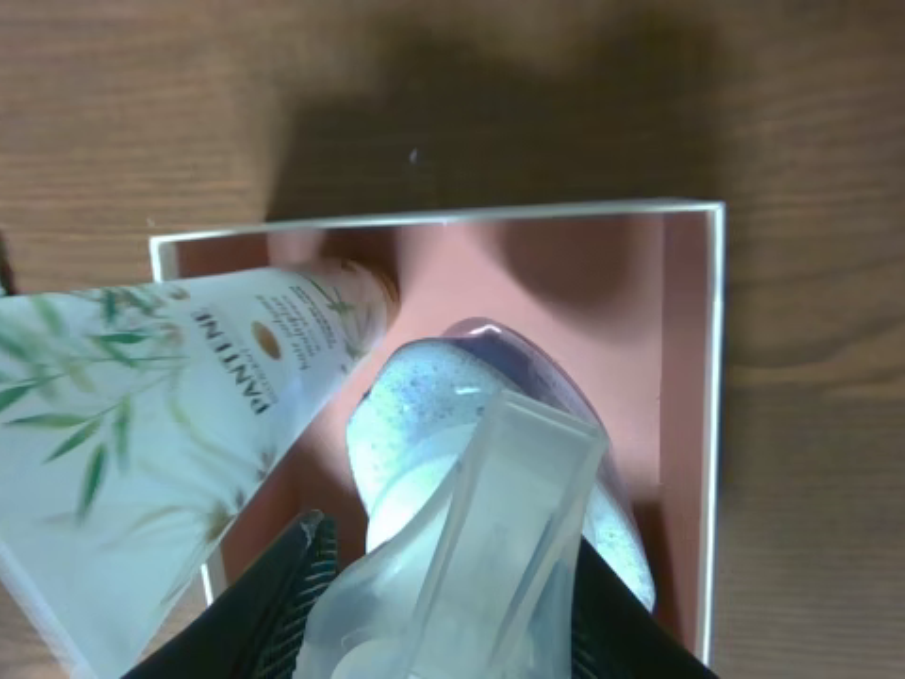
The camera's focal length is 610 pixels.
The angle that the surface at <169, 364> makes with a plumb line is 16 degrees.
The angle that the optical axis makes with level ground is 74 degrees.
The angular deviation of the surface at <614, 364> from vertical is 87 degrees.
